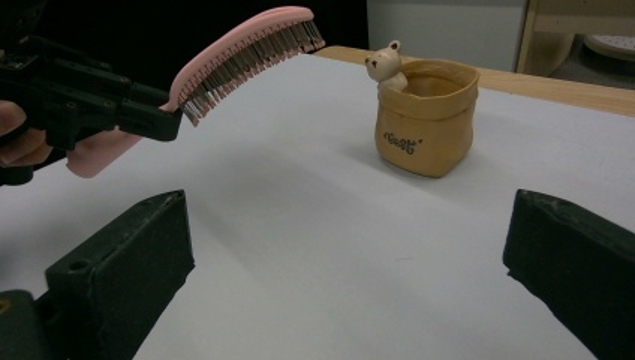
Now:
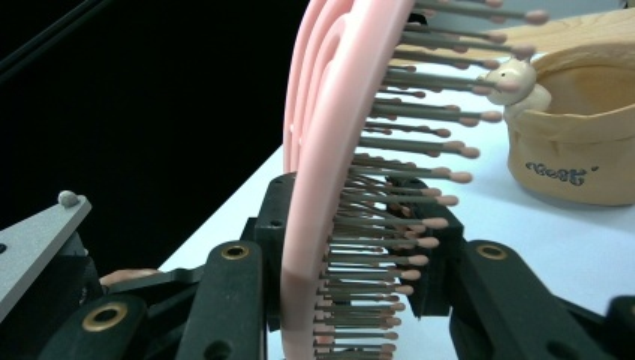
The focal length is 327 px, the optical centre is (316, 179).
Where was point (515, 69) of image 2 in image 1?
[388, 54]
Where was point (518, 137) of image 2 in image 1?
[383, 110]
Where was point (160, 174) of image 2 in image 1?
hidden
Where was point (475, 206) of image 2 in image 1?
[345, 164]
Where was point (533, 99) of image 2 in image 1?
[395, 81]
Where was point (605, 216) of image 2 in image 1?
[422, 182]
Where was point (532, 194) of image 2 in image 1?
[385, 163]
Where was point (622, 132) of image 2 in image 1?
[437, 115]
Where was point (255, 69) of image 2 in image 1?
[200, 29]
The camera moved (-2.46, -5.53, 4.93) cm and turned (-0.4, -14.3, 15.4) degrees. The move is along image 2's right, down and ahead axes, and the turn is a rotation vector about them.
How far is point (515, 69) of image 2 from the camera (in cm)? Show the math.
Match in image 1: (388, 54)
Lens distortion: small
Without the rotation = (388, 54) rotated by (0.4, 14.3, -15.4) degrees = (439, 14)
Parallax in x = 439 - 515 = -76 px
Pixels from centre = 439 - 316 = 123 px
Depth = (focal length * move right - pixels from centre * move ahead) / parallax = (327 * (-2.46) - 123 * 4.93) / (-76) = (-804.42 - 606.39) / (-76) = -1410.81 / (-76) = 18.6 cm
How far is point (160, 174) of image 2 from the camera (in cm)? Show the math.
Match in image 1: hidden, so can't triangulate
Depth by eye: about 107.6 cm
